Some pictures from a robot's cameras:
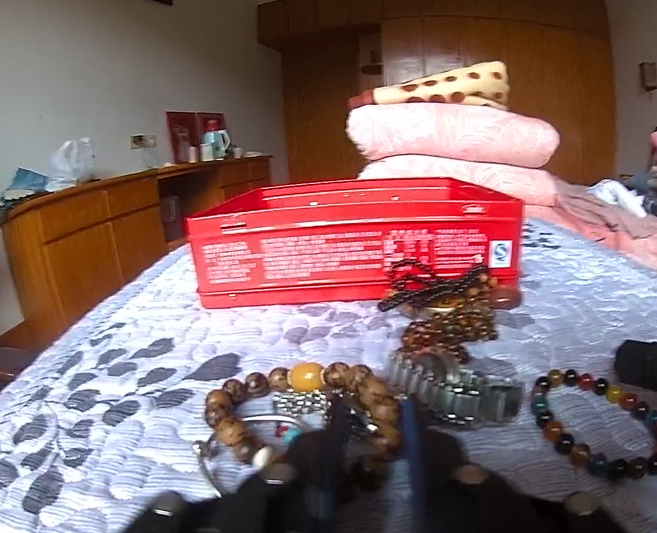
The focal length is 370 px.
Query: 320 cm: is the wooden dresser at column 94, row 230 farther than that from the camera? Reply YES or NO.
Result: NO
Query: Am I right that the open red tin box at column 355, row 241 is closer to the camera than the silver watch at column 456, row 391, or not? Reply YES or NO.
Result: NO
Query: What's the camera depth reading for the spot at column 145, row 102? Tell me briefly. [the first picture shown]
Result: Looks like 218.0 cm.
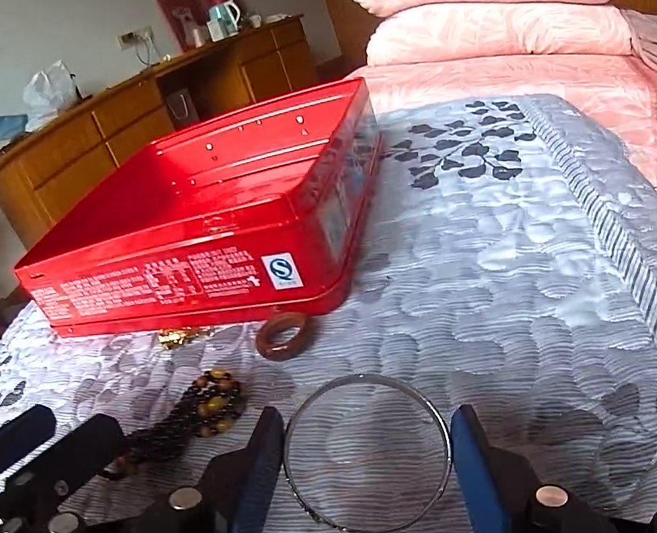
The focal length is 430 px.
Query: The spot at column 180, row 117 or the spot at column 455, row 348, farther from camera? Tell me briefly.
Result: The spot at column 180, row 117, I'd say.
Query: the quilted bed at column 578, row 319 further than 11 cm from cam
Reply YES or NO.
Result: YES
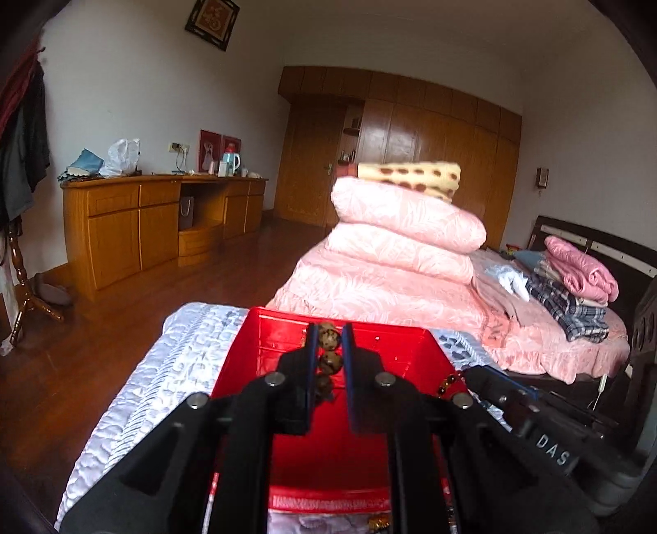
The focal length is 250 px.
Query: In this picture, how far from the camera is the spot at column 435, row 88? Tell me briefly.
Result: 261.7 cm, roughly.
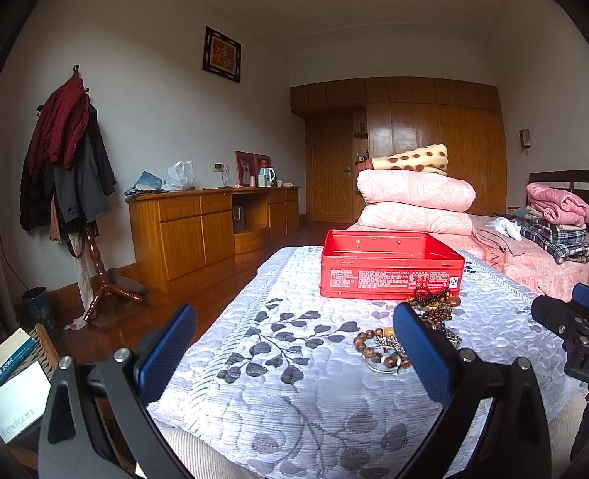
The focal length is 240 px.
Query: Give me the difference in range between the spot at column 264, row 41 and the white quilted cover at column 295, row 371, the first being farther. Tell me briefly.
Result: Estimated 260.7 cm.
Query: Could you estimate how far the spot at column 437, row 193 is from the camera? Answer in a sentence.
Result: It's about 101.1 cm away.
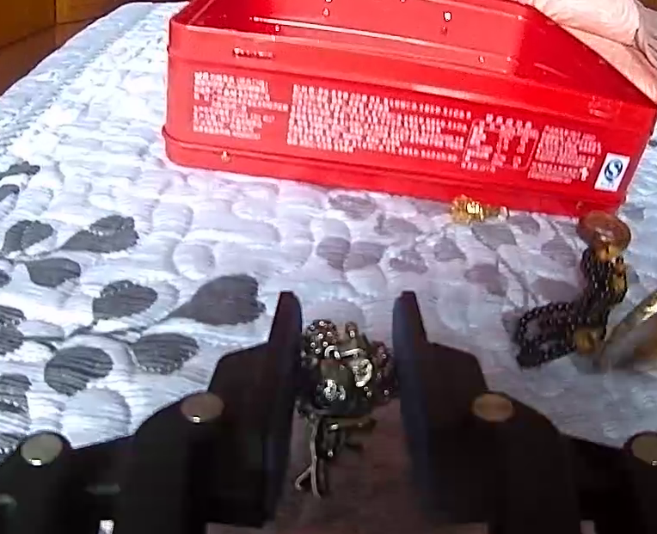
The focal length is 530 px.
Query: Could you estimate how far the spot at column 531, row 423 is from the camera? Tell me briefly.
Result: 7.7 cm, roughly.
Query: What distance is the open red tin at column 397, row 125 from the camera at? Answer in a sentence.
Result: I'd say 22.2 cm.
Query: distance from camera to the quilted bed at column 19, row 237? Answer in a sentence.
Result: The camera is 18.1 cm from the quilted bed at column 19, row 237.
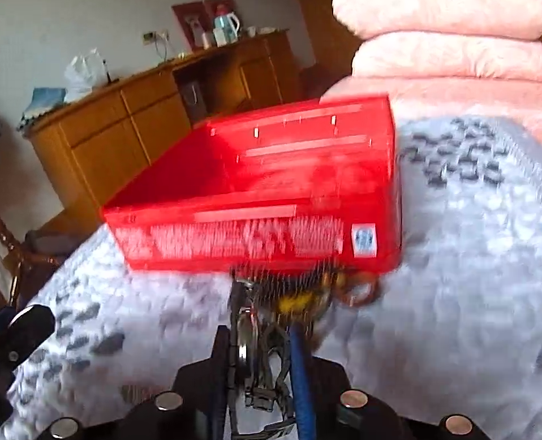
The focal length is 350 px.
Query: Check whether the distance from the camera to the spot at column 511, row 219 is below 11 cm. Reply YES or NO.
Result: NO
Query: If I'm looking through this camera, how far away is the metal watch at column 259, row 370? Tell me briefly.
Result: Looks like 10.6 cm.
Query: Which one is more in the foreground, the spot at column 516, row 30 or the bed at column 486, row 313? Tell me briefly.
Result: The bed at column 486, row 313.
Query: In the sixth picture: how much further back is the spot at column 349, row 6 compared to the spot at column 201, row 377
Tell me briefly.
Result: About 78.5 cm.
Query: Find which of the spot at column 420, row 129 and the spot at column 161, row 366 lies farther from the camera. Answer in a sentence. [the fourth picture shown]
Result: The farther one is the spot at column 420, row 129.
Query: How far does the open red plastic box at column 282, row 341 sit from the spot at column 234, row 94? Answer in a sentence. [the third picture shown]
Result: That's roughly 300.5 cm.
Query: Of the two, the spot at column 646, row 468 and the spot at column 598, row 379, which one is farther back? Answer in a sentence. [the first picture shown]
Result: The spot at column 598, row 379 is further away.
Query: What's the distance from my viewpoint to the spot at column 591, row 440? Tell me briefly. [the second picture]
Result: Maybe 11.3 cm.
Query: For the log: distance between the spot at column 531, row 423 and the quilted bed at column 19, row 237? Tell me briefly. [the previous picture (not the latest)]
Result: Approximately 18.7 cm.
